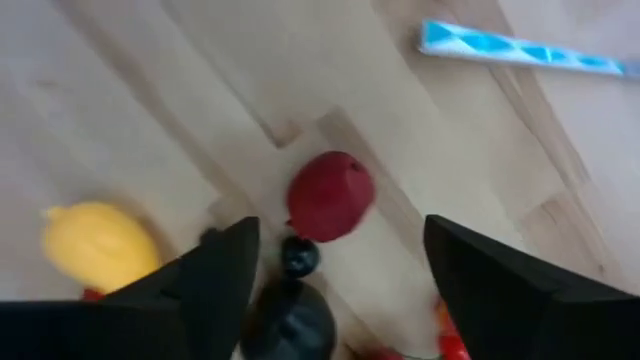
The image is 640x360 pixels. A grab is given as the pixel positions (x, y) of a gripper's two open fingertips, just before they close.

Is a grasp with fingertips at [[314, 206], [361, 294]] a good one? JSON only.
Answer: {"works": false, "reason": "finger_hits_object"}

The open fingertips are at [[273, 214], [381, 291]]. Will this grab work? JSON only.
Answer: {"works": false, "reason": "slips"}

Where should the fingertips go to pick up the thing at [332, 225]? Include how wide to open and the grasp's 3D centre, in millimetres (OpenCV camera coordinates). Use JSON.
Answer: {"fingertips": [[270, 208], [386, 172]], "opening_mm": 68, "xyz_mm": [6, 7, 185]}

